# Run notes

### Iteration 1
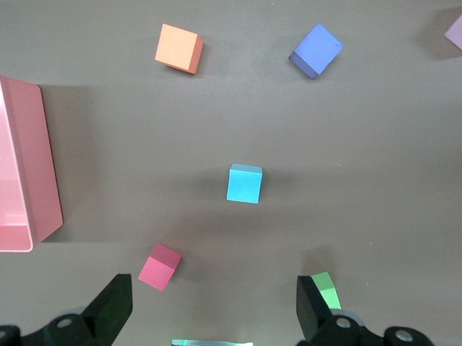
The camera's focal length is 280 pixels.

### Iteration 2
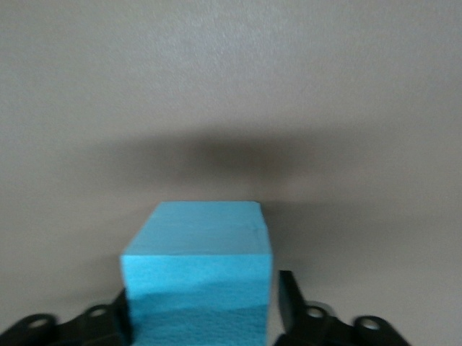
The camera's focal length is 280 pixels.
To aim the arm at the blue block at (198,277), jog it 0.4cm to the left and 2.5cm up.
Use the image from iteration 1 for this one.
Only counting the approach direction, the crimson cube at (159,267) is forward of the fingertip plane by 38.1cm.
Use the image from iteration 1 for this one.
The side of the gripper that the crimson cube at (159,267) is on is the left.
